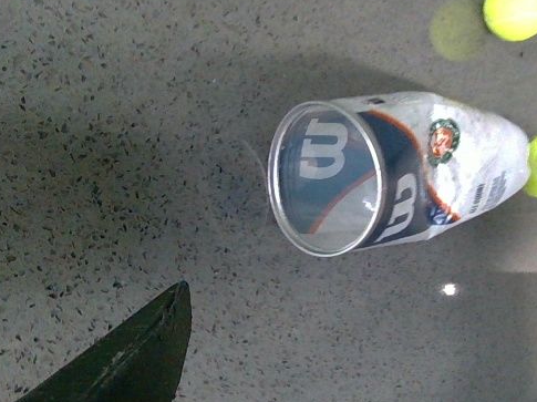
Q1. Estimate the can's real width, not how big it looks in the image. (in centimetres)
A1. 7.6

